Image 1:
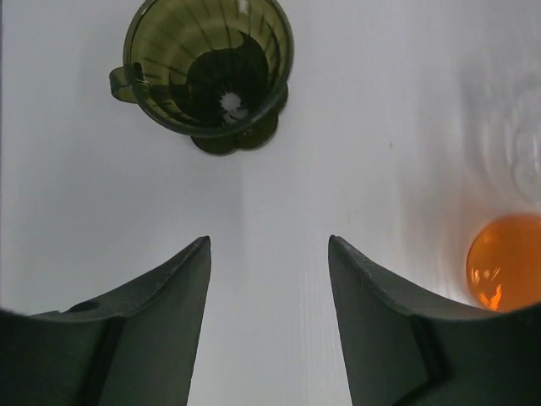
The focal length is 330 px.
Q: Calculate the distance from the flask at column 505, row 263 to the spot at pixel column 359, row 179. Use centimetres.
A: 12.9
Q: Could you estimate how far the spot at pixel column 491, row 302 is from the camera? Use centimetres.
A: 24.9
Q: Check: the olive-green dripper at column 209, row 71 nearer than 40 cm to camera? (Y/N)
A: Y
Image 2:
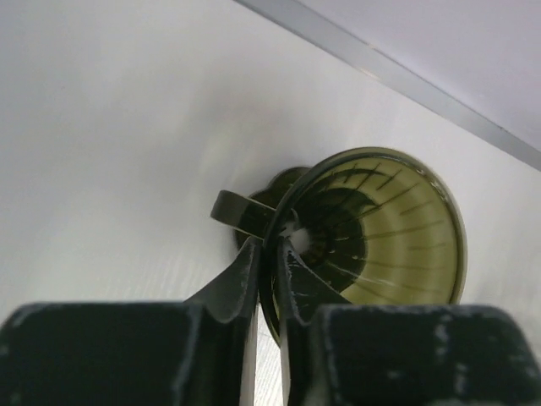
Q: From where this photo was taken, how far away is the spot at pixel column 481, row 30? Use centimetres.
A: 19.7
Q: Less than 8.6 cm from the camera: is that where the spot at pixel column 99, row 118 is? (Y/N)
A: N
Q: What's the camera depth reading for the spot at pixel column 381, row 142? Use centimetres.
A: 24.3
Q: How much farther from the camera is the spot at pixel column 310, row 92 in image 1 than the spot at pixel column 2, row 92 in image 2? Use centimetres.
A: 11.4
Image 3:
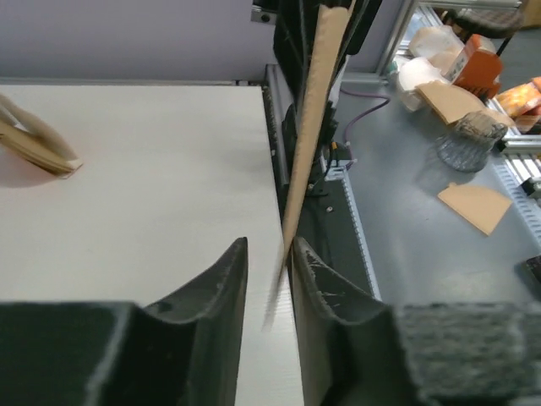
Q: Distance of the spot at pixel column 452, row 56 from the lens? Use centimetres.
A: 85.1
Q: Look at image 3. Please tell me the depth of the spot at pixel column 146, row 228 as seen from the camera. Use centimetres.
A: 55.1
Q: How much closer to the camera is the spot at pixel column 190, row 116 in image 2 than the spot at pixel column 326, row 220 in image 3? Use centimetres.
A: 39.6
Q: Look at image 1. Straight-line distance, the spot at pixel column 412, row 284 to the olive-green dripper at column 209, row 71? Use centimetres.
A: 22.8
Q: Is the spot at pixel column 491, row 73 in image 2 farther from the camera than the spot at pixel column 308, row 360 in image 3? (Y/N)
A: Y
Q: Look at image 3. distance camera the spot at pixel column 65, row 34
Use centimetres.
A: 71.5
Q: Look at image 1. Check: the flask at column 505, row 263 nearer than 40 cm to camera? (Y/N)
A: Y
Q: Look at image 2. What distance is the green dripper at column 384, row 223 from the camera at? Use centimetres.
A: 18.7
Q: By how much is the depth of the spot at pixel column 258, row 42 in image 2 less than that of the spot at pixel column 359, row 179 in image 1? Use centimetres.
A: 6.1
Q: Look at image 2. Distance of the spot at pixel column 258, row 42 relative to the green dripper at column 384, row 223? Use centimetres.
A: 13.7
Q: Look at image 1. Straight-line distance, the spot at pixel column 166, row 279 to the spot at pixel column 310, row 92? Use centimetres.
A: 22.6
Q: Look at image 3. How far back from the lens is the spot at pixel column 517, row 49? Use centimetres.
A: 235.2
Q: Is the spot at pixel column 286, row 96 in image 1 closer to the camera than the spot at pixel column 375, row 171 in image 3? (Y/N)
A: Y
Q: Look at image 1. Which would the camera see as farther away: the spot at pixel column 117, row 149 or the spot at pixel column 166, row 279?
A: spot at pixel column 117, row 149
